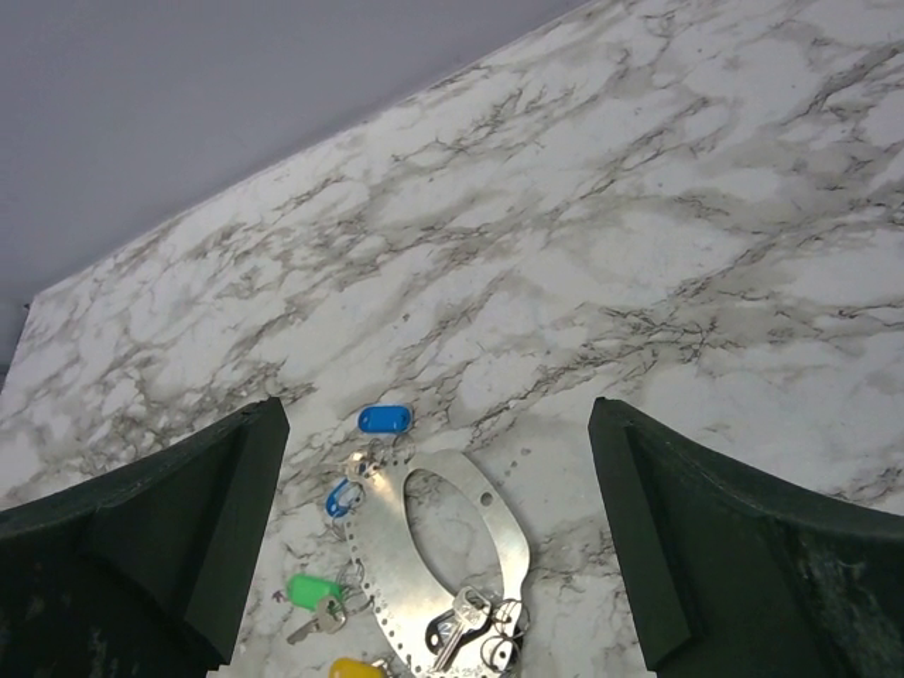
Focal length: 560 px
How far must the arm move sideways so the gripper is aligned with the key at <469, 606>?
14 millimeters to the right.
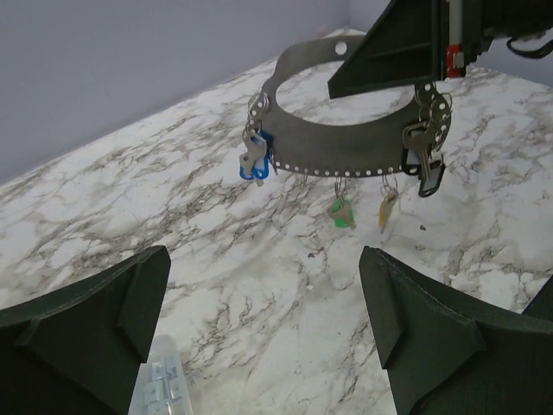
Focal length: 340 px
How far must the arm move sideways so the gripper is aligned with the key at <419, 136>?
118 millimeters to the right.
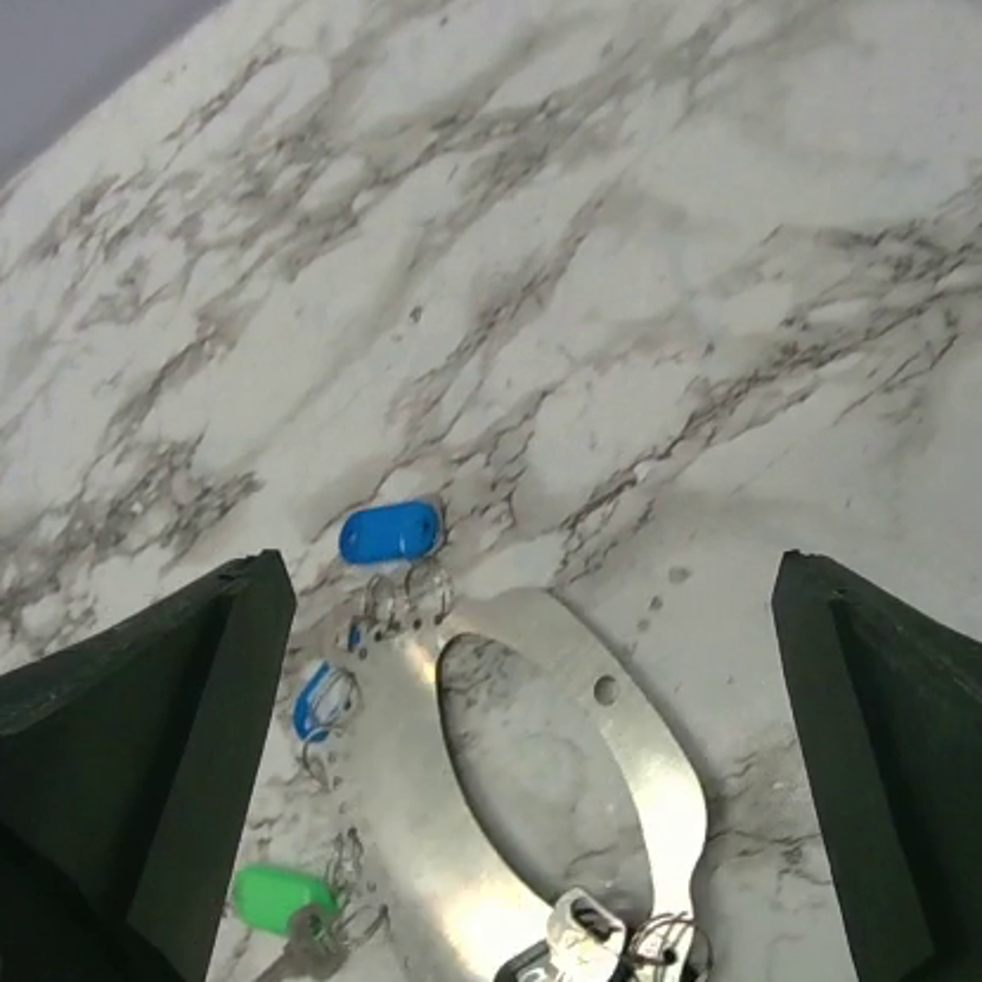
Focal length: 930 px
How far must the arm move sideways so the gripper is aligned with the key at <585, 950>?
12 millimeters to the right.
